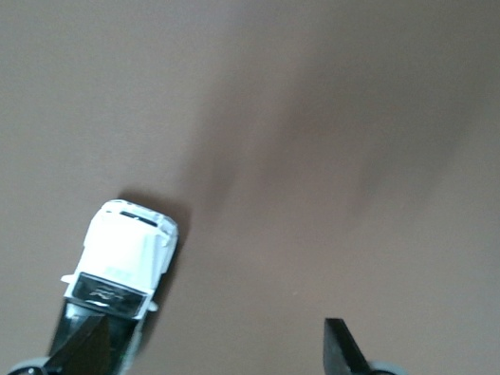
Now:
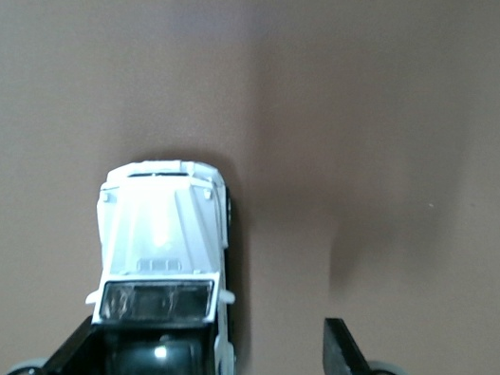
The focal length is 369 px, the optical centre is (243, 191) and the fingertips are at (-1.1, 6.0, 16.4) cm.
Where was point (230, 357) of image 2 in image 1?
[137, 341]
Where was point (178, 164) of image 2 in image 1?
[153, 215]
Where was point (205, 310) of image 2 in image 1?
[136, 311]
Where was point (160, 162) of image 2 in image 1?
[142, 209]
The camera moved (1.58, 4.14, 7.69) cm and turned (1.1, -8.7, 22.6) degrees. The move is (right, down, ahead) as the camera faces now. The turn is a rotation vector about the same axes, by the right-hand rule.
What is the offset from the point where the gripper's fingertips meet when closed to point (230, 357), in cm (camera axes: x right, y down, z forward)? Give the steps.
Match in image 1: (137, 341)
Lens distortion: small
Corrected for the turn = (137, 341) rotated by (-1.1, 8.7, -22.6) degrees = (259, 364)
Disparity in x = 259 - 230 = 29 px
Pixels from centre = 259 - 243 = 16 px
Depth = (focal length * move right - pixels from centre * move ahead) / disparity = (369 * 1.58 - 16 * 7.69) / 29 = (583.02 - 123.04) / 29 = 459.98 / 29 = 15.9 cm
Right of the camera = (x - centre x) * depth / focal length = (230 - 243) * 15.9 / 369 = -0.6 cm
Down from the camera = (y - centre y) * depth / focal length = (357 - 191) * 15.9 / 369 = 7.2 cm
From the fingertips = (right, down, depth) - fingertips = (-0.6, 7.2, 15.9) - (-1.1, 6.0, 16.4) = (0.5, 1.2, -0.5) cm
Would closing now pinch that exact spot? maybe
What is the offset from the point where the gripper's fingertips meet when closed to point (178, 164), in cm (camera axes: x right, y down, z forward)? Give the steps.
Match in image 1: (153, 215)
Lens distortion: small
Corrected for the turn = (153, 215) rotated by (-1.1, 8.7, -22.6) degrees = (226, 243)
Disparity in y = 243 - 164 = 79 px
Pixels from centre = 243 - 191 = 52 px
Depth = (focal length * move down - pixels from centre * move ahead) / disparity = (369 * 4.14 - 52 * 7.69) / 79 = (1527.66 - 399.88) / 79 = 1127.78 / 79 = 14.3 cm
Right of the camera = (x - centre x) * depth / focal length = (178 - 243) * 14.3 / 369 = -2.5 cm
Down from the camera = (y - centre y) * depth / focal length = (164 - 191) * 14.3 / 369 = -1.0 cm
From the fingertips = (right, down, depth) - fingertips = (-2.5, -1.0, 14.3) - (-1.1, 6.0, 16.4) = (-1.4, -7.0, -2.1) cm
Would closing now pinch that exact spot? no
